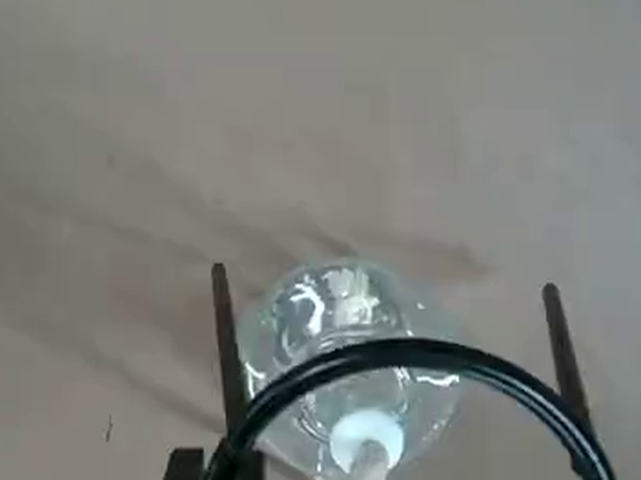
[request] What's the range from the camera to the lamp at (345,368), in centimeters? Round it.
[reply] 14 centimeters
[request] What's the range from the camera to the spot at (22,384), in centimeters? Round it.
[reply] 28 centimeters
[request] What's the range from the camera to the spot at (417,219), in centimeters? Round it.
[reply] 28 centimeters
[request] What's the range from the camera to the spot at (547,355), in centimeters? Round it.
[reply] 29 centimeters
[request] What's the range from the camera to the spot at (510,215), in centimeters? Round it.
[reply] 28 centimeters
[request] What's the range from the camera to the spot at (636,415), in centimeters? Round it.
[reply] 30 centimeters
